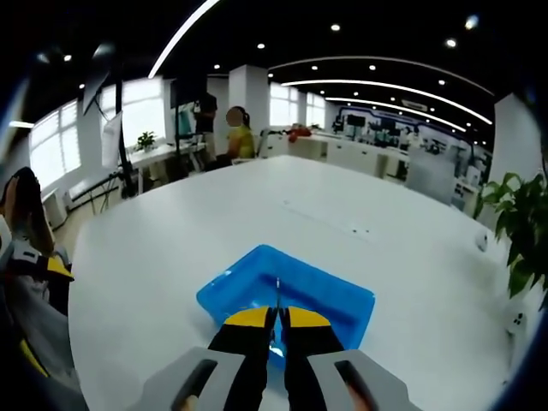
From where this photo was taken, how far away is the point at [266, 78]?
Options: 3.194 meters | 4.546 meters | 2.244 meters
3.194 meters
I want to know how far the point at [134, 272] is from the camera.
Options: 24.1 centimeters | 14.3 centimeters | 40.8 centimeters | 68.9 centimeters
24.1 centimeters
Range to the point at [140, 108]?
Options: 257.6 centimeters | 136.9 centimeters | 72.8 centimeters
257.6 centimeters
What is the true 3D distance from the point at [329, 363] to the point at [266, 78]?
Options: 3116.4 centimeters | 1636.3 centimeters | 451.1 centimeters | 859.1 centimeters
451.1 centimeters
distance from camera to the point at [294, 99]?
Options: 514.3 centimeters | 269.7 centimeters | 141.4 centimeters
514.3 centimeters
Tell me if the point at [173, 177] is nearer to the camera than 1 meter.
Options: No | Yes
No
